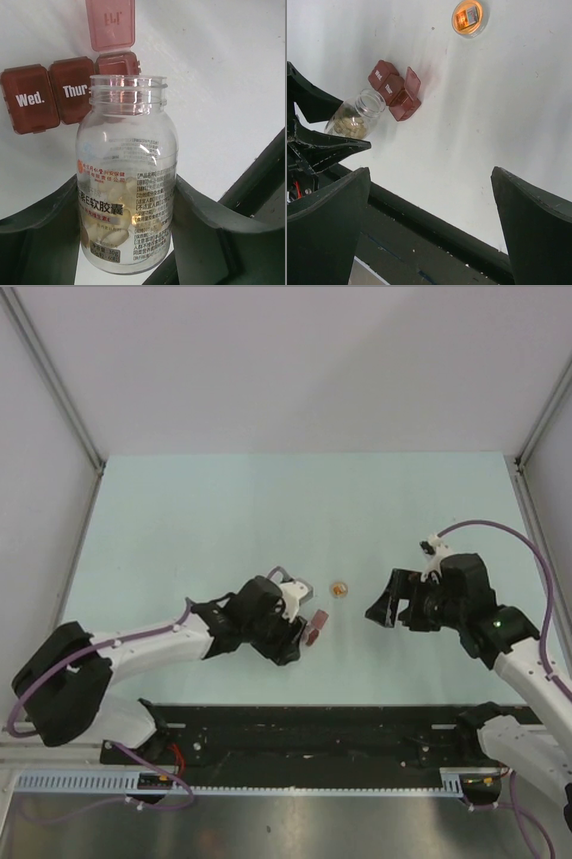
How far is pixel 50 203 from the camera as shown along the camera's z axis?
0.295ft

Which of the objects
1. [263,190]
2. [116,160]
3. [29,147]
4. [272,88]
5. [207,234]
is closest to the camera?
[207,234]

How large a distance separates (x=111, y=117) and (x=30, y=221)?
0.050 meters

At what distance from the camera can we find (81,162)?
0.336ft

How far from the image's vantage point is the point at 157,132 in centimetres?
10.2

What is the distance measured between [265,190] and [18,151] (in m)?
0.231

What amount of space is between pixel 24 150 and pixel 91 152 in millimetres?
89

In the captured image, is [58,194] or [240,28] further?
[240,28]

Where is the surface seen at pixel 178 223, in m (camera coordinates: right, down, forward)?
(0.017, 0.038, 0.109)

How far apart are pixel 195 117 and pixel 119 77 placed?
0.115 metres

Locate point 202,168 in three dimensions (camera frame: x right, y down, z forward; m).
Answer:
(0.053, 0.023, 0.208)

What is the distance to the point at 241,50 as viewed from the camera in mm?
198

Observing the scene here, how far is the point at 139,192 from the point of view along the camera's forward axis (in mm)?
99

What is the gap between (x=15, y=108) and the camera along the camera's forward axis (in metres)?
0.134

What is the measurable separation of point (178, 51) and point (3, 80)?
0.412 ft

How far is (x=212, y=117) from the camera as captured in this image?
20.1 centimetres

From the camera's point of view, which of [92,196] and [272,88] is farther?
[272,88]

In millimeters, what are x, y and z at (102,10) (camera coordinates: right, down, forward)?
(-23, -74, 128)

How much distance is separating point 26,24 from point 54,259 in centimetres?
14.5

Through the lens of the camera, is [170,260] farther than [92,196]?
Yes

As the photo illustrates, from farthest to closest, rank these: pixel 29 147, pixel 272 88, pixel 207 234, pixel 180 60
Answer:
pixel 272 88
pixel 180 60
pixel 29 147
pixel 207 234

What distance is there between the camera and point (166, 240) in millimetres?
117

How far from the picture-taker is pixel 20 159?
16.2 cm
